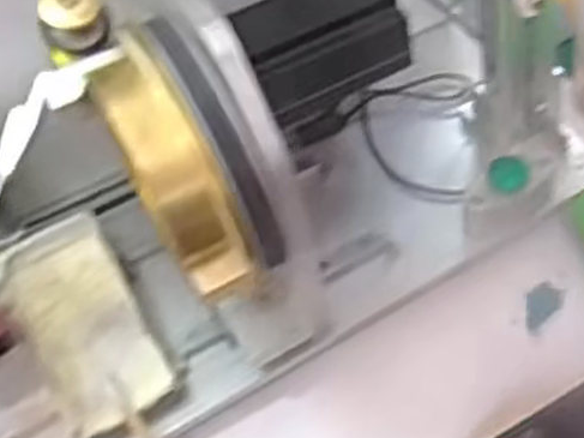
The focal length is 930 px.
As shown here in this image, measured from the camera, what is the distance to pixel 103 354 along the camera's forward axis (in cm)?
51.9

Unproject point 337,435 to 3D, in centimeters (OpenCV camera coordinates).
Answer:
(2.5, 10.6, 47.9)

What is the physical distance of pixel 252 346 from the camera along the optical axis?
484 millimetres

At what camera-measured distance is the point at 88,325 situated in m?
0.535

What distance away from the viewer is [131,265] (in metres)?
0.546

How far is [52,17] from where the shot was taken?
1.290ft

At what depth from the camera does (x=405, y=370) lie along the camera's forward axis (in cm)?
49.6

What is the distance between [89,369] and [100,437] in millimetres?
50

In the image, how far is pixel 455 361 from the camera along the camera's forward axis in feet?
1.623

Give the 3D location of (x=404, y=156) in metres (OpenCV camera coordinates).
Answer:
(0.070, -0.038, 0.570)

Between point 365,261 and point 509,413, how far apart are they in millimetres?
113

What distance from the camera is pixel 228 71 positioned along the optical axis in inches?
14.55

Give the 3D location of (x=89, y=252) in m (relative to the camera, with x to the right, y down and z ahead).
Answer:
(-0.104, 0.016, 0.542)

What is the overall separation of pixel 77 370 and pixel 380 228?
17.0 cm

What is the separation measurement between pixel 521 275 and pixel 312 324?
12.3cm

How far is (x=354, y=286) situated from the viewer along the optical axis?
515 millimetres
